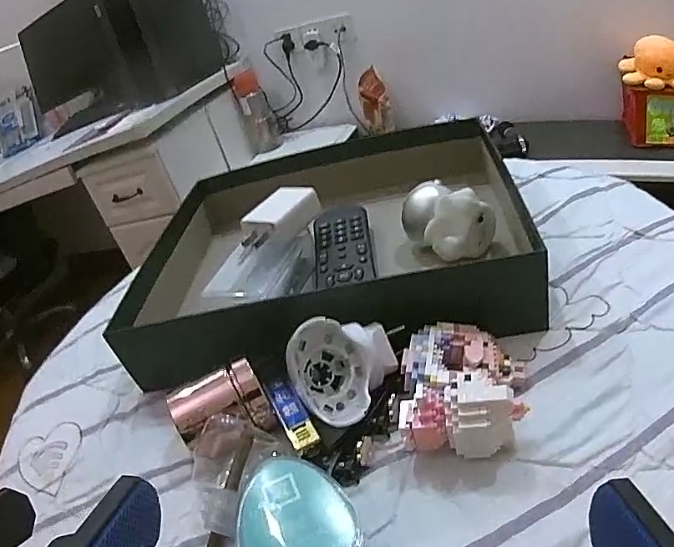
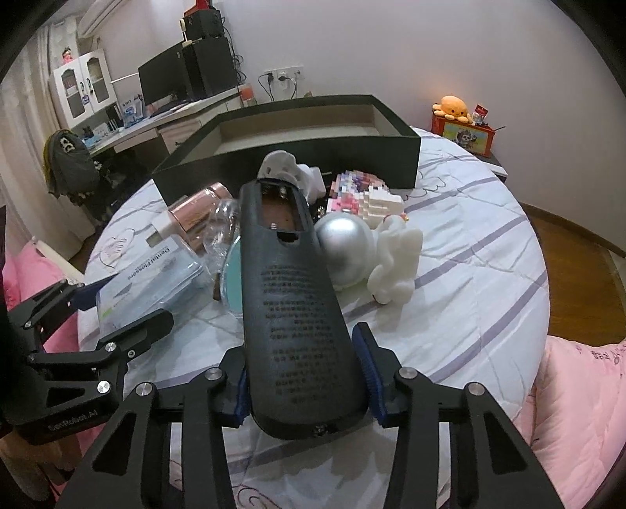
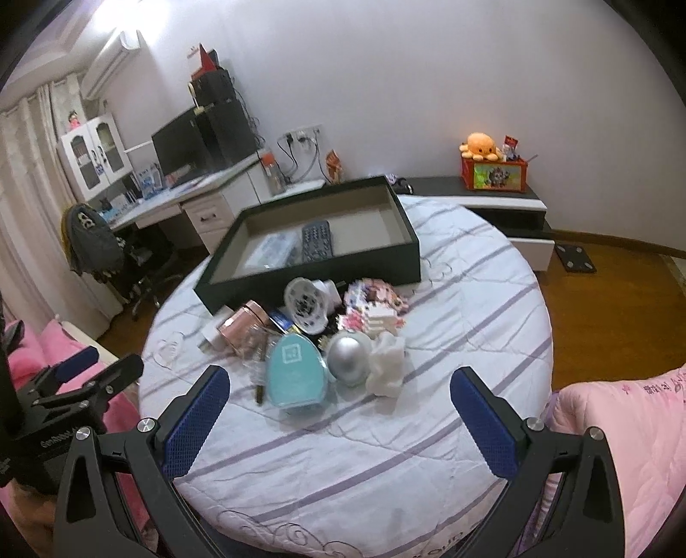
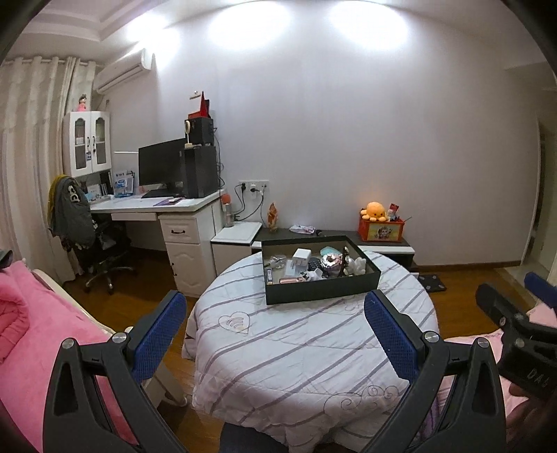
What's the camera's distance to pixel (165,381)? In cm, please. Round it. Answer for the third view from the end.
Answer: 12
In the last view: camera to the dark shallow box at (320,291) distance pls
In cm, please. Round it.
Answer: 46
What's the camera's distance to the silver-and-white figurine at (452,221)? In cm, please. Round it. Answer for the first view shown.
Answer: 34
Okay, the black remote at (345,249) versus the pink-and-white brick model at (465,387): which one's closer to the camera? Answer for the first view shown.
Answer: pink-and-white brick model
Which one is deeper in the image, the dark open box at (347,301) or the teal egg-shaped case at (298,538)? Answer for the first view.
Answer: dark open box
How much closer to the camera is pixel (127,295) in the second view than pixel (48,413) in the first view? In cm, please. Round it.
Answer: 21
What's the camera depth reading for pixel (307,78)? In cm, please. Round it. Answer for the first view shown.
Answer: 152
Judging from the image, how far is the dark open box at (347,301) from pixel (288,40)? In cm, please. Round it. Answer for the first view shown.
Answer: 140
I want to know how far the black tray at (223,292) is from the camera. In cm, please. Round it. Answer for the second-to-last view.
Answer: 31
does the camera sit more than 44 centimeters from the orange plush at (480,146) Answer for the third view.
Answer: yes
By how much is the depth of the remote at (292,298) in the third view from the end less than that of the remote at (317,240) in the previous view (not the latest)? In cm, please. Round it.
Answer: 28
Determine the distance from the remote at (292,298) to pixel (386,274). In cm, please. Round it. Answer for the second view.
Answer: 5
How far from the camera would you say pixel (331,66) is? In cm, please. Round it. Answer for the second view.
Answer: 99
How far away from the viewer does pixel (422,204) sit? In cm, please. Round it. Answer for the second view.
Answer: 20
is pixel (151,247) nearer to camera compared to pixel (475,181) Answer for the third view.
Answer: no
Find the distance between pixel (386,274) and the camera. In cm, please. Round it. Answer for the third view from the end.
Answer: 12
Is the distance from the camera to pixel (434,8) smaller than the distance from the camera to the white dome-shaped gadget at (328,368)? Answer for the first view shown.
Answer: no
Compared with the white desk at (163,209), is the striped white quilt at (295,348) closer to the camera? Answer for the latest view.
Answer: yes
